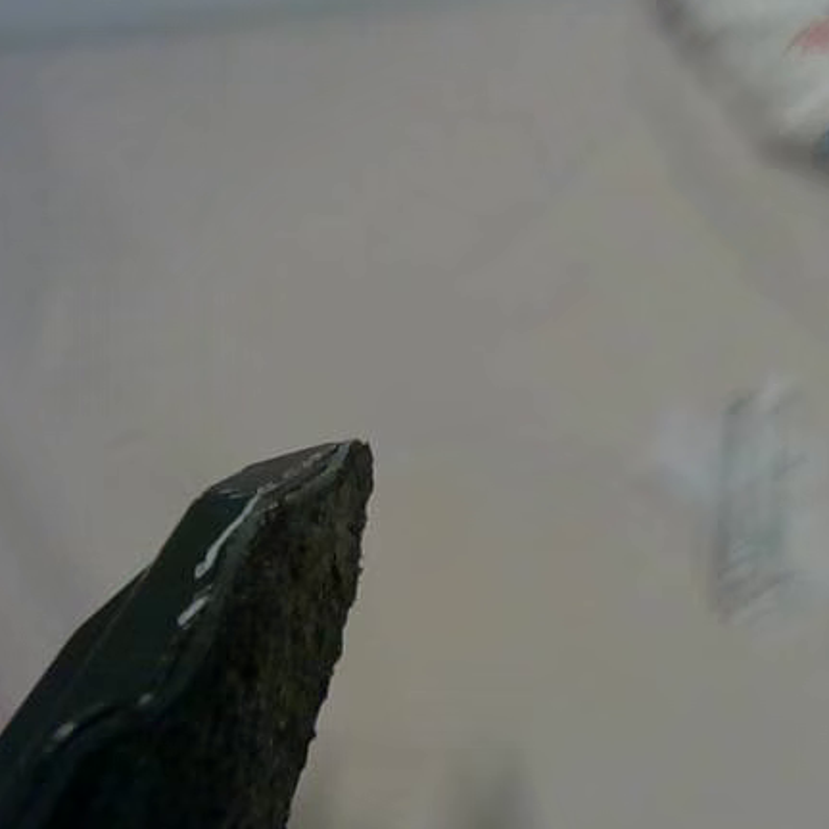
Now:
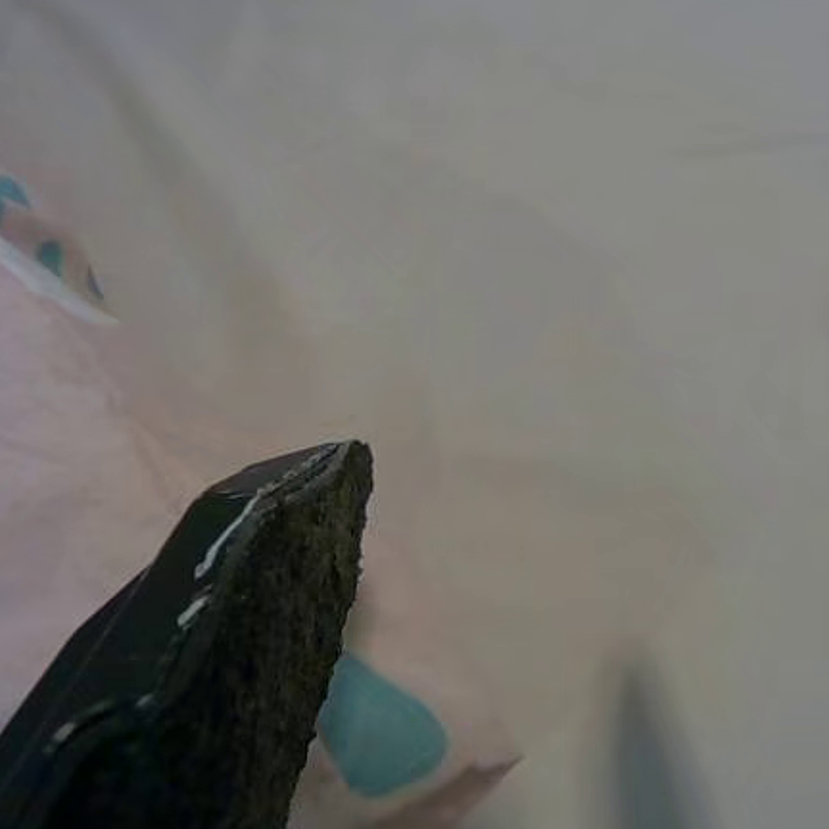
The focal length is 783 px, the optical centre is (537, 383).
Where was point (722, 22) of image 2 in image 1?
[443, 291]
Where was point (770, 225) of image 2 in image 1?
[447, 496]
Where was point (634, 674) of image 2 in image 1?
out of view
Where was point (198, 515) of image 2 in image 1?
on the gripper
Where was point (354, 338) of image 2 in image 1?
hidden
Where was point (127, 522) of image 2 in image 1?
out of view
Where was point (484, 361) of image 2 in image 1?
hidden
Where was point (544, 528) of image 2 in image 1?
hidden
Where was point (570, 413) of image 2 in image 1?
hidden
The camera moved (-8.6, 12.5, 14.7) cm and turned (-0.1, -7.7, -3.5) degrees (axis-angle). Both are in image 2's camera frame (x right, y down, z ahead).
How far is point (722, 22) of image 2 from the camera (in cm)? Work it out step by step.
In image 1: (443, 291)
Lens distortion: small
With the camera's turn undone = (443, 291) rotated by (0.1, 7.7, 3.5) degrees = (554, 288)
Parallax in y = 288 - 22 = 266 px
Pixels from centre = 288 - 383 = -95 px
Depth = (focal length * move down - pixels from centre * move ahead) / parallax = (783 * 12.5 - (-95) * 14.7) / 266 = (9787.5 - (-1396.5)) / 266 = 11184 / 266 = 42.0 cm
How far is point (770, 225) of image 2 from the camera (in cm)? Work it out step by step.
In image 1: (447, 496)
Lens distortion: small
With the camera's turn undone = (447, 496) rotated by (0.1, 7.7, 3.5) degrees = (546, 491)
Parallax in y = 491 - 225 = 266 px
Pixels from centre = 491 - 383 = 108 px
Depth = (focal length * move down - pixels from centre * move ahead) / parallax = (783 * 12.5 - 108 * 14.7) / 266 = (9787.5 - 1587.6) / 266 = 8199.9 / 266 = 30.8 cm
